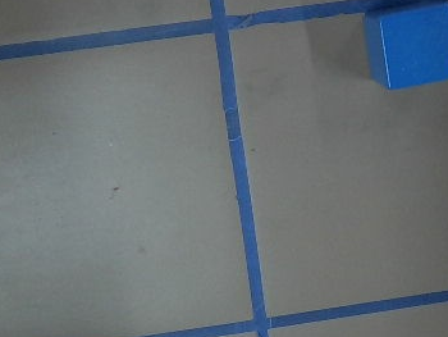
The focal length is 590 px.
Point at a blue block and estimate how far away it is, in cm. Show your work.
Pixel: (410, 40)
Edges: (407, 8), (417, 85)
Size in the image = sqrt((417 - 407)^2 + (85 - 8)^2) = 78 px
Physical size: about 5.1 cm
Depth = focal length * physical size / size in the image = 590 * 5.1 / 78 = 38.6 cm
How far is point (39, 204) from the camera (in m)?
0.44
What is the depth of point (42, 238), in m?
0.45
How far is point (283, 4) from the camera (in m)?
0.42
